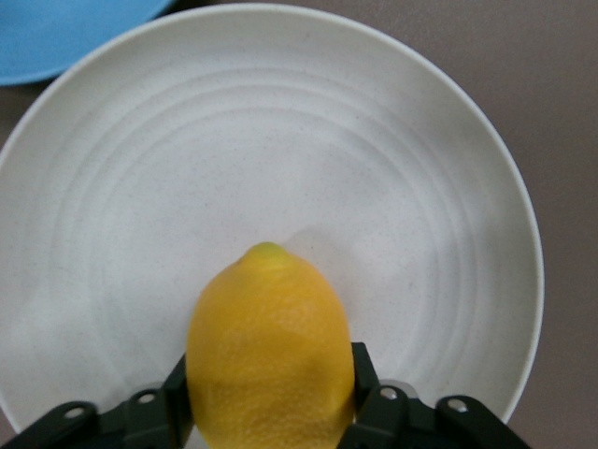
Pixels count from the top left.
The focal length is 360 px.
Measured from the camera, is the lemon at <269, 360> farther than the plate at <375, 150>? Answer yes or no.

no

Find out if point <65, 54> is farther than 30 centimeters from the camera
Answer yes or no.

no

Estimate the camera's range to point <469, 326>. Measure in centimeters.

15.7 centimeters

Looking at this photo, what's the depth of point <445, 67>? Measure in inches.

6.2 inches

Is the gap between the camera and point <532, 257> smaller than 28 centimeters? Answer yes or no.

yes

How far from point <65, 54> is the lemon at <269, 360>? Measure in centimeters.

13.5 centimeters

